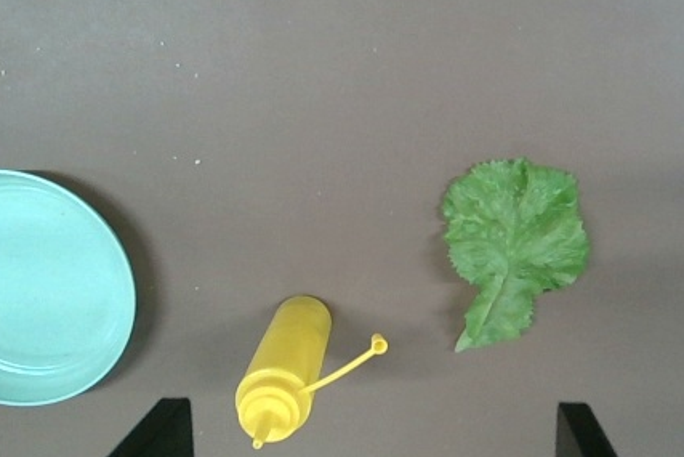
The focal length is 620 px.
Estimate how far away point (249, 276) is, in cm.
51.7
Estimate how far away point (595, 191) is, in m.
0.506
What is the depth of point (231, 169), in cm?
50.0
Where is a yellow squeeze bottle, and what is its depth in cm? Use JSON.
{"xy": [277, 388], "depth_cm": 37.8}
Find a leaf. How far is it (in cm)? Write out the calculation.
Location: (516, 236)
Edge pixels: (508, 161), (525, 330)
Apparent span = sqrt((525 - 508)**2 + (330 - 161)**2) = 170 px
Physical span ~ 14.0 cm
Distance = focal length * physical span / apparent span = 620 * 14.0 / 170 = 51.1 cm
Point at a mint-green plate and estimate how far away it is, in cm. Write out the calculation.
Location: (21, 295)
Edge pixels: (20, 173), (20, 404)
Apparent span = 404 - 173 = 231 px
Physical span ~ 19.4 cm
Distance = focal length * physical span / apparent span = 620 * 19.4 / 231 = 52.1 cm
